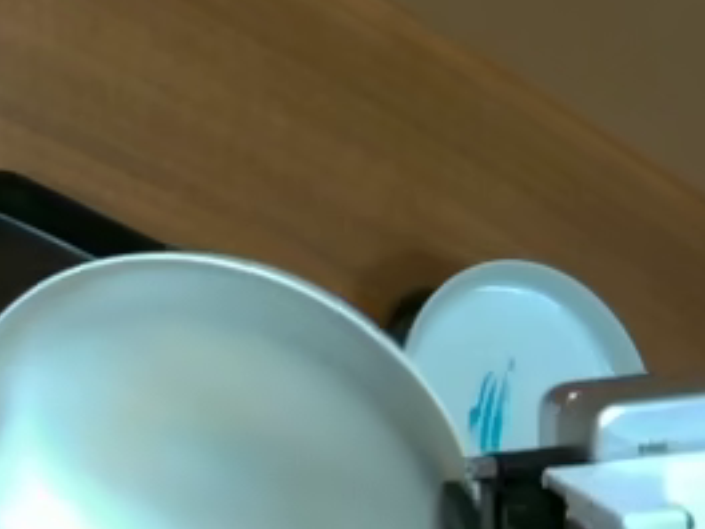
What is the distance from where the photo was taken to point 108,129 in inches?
19.85

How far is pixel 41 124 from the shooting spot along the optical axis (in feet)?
1.581

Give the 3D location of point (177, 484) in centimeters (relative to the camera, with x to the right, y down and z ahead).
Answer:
(-6.3, 8.0, 30.4)

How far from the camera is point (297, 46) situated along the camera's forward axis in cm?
60.8

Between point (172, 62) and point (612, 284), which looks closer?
point (172, 62)

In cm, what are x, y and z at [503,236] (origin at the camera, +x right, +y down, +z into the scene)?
(10.0, -1.8, 63.9)

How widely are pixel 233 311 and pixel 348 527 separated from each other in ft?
0.293

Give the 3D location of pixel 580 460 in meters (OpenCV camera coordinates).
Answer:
(0.042, 0.038, 0.175)

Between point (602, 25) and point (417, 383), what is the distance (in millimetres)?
461

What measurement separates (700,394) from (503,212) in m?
0.476

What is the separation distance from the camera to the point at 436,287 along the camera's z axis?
1.938 ft

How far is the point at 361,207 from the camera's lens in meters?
0.583

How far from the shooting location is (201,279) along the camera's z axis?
0.881 ft

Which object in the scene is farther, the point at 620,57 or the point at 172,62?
the point at 620,57

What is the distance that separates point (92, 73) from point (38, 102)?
4.2 cm

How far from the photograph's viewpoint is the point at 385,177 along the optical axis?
0.603 m

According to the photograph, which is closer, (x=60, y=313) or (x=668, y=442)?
(x=668, y=442)

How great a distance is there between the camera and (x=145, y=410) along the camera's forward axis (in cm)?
29.4

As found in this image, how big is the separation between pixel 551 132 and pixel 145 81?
324 millimetres

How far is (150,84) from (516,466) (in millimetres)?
413

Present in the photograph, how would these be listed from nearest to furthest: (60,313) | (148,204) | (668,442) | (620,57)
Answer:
1. (668,442)
2. (60,313)
3. (148,204)
4. (620,57)

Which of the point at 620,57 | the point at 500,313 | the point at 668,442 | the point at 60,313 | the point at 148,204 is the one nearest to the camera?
the point at 668,442

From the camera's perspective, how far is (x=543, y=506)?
0.176 metres
